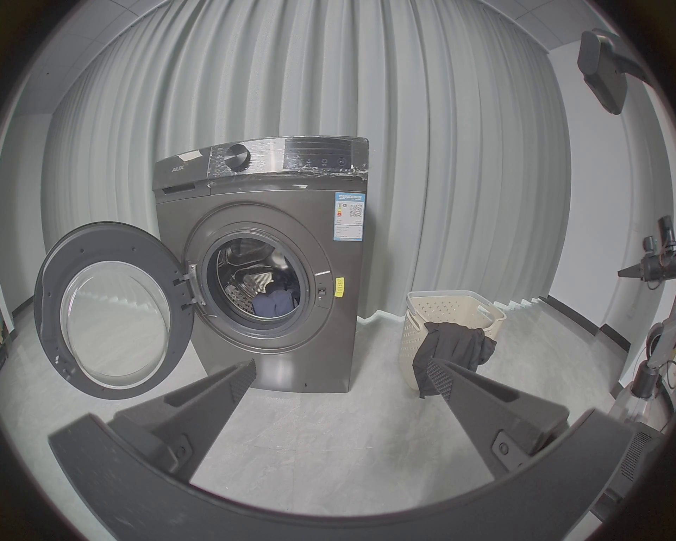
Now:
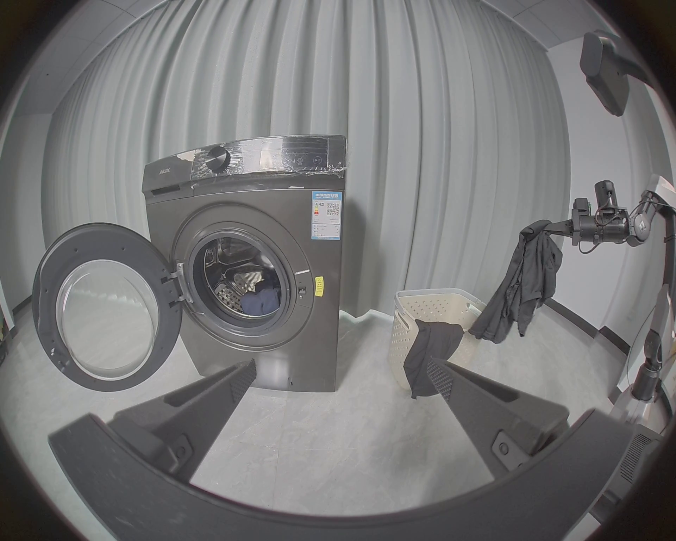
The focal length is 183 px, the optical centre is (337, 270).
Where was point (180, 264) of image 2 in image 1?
[192, 265]
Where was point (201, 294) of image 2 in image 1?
[214, 296]
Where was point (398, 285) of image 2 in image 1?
[406, 286]
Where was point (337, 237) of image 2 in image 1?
[359, 238]
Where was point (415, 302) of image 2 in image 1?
[427, 303]
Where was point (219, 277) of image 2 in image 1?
[228, 278]
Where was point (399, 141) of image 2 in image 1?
[408, 143]
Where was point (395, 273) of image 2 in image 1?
[403, 274]
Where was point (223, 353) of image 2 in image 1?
[234, 356]
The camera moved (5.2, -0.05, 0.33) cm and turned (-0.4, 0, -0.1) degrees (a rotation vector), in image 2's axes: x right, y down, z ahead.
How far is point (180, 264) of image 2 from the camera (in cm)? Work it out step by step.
Same point in image 1: (192, 265)
Lens distortion: too large to triangulate
Depth: about 44.8 cm
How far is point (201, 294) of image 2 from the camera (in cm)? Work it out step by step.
Same point in image 1: (214, 296)
Lens distortion: too large to triangulate
Depth: about 49.6 cm
